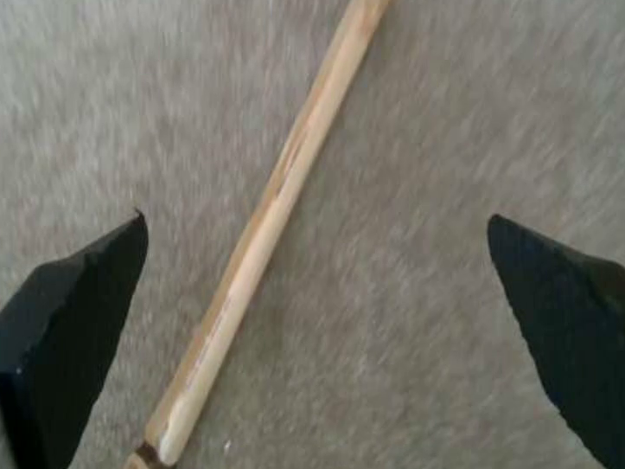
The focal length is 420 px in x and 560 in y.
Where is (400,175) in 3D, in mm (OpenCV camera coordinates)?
(49, -25, 239)

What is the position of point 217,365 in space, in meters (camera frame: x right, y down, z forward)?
(-0.048, 0.049, 0.209)

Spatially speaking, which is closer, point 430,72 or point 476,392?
point 476,392

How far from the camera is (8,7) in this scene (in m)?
0.293

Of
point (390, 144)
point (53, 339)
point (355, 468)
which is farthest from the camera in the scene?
point (390, 144)

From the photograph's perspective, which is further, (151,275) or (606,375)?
(151,275)

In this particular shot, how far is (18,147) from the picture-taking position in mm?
260

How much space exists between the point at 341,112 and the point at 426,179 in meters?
0.058

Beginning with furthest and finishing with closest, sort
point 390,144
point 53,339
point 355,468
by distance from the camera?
point 390,144 > point 355,468 > point 53,339

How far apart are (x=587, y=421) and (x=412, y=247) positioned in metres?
0.141

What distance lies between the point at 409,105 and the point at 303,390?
13.7 cm

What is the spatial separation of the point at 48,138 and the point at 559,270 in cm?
28.5

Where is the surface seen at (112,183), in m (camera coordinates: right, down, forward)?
(-0.123, -0.023, 0.250)

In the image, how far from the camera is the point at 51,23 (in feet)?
0.936

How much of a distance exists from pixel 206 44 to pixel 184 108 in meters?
0.038

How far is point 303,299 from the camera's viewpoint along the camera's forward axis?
0.224 m

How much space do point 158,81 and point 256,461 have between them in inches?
7.28

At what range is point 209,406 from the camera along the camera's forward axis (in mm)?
213

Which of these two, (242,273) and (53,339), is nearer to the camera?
(53,339)

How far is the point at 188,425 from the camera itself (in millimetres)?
203

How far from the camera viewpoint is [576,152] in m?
0.236

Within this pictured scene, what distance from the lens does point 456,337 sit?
0.705 feet

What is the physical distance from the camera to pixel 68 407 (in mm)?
82
